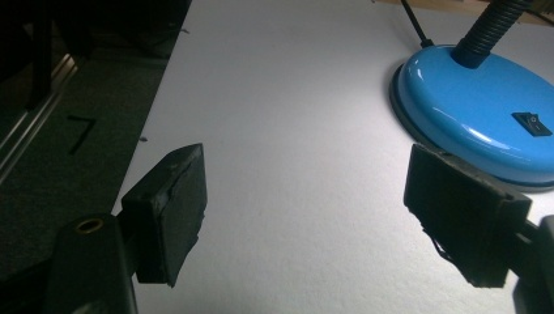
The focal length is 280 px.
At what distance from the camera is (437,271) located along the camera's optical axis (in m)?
0.14

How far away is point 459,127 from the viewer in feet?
0.59

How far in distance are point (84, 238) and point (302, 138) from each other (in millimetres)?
142

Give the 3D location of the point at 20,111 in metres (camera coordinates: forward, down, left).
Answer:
(0.998, -0.161, 0.911)

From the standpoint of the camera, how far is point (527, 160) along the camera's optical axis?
0.566ft

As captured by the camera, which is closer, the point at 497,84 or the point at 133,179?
the point at 133,179

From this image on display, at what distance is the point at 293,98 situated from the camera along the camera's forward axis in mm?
206

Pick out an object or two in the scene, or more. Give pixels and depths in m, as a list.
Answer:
- small black rocker switch [531,123]: 0.186 m

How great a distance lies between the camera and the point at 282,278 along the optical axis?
0.419ft

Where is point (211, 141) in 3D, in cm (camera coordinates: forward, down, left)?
(17.0, -0.9, 4.0)

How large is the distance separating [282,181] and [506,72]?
21.0cm

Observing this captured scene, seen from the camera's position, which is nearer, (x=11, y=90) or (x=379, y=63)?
(x=379, y=63)

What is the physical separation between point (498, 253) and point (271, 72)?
0.19 m

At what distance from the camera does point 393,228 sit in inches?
5.98

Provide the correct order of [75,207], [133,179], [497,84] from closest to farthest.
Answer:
[133,179] → [497,84] → [75,207]

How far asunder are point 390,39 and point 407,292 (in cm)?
24.7

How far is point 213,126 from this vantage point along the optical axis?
179mm

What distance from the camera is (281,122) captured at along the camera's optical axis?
7.47 inches
